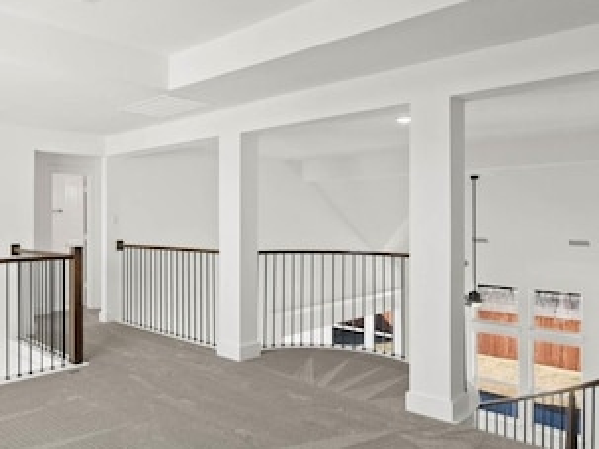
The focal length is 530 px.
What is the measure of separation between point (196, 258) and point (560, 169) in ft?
17.8

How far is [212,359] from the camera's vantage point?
5262 millimetres

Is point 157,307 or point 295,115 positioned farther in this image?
point 157,307

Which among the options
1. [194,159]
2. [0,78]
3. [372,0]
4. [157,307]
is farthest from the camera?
[194,159]

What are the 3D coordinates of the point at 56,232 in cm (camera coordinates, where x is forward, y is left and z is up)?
(896, 446, -15)

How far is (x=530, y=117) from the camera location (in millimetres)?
6564

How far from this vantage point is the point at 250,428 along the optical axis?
3622 mm

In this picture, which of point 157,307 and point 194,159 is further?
point 194,159

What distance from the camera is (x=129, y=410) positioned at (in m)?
3.76

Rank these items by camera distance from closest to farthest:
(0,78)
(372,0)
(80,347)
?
(372,0) → (0,78) → (80,347)

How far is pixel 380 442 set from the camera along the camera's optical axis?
11.8 feet

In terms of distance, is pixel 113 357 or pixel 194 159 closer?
pixel 113 357

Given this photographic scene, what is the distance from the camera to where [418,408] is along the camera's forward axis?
4.15 m

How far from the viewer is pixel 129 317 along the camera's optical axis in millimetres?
6855

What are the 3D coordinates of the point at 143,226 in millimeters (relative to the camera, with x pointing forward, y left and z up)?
(7735, 2412, -30)

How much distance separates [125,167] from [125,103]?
261 cm

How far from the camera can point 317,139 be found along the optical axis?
296 inches

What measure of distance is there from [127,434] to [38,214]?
4545 millimetres

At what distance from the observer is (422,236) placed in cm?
414

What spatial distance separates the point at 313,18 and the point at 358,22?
352mm

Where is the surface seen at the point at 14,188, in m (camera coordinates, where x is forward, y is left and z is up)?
(5.86, 3.47, 0.43)

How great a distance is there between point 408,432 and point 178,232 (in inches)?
219

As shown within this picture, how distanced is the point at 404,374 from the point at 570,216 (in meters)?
5.58
